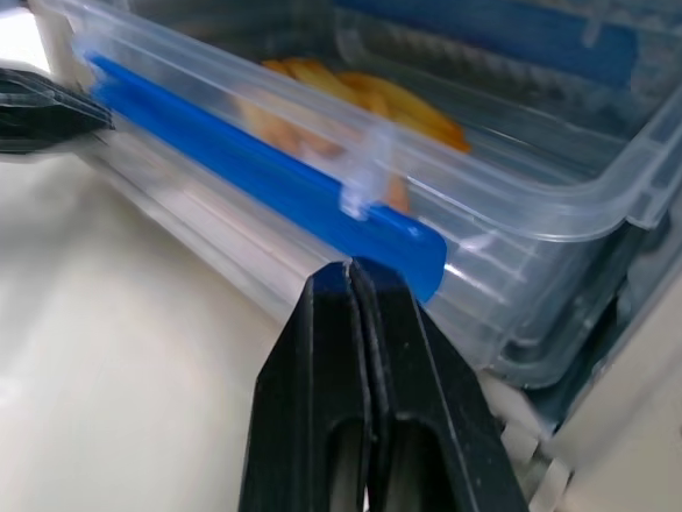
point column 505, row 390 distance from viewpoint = 0.13 m.
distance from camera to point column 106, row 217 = 0.26 m.
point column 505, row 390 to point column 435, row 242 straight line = 0.05 m.
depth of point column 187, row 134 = 0.16 m.
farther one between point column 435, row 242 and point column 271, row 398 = Point column 435, row 242.
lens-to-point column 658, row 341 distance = 0.10 m.
